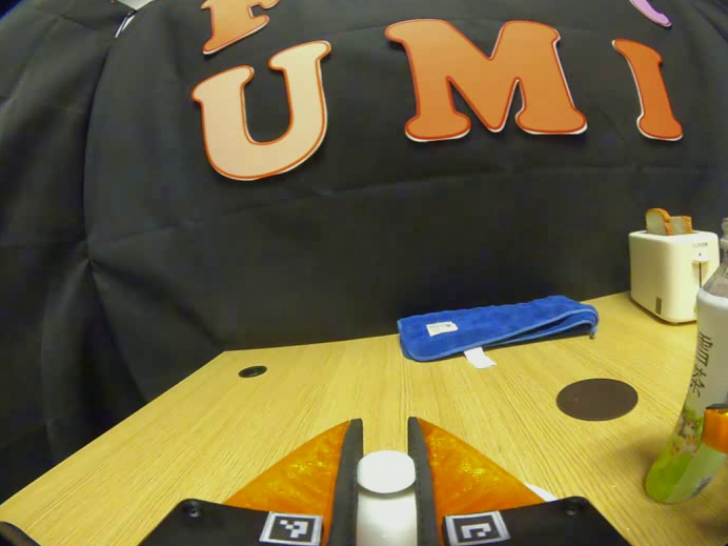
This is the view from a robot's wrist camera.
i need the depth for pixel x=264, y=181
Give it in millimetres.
The camera is 633 mm from pixel x=264, y=181.
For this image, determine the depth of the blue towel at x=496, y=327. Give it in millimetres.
Somewhere near 553 mm.
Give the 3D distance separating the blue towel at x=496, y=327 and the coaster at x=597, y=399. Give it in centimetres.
27.0 cm
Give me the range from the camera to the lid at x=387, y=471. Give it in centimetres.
I'd estimate 10.0 cm.
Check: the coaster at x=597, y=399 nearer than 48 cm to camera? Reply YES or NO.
YES
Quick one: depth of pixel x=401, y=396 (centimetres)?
42.5 cm or so.
